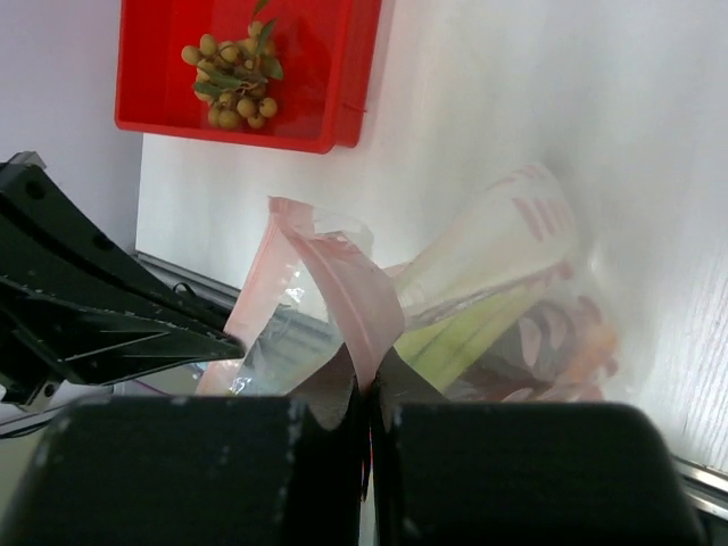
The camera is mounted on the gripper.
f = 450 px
Operator: Work out how far the red tray seen at [317, 68] is from the camera's viewpoint. I need it in cm. No need to be exact. Number only.
Robot: 56
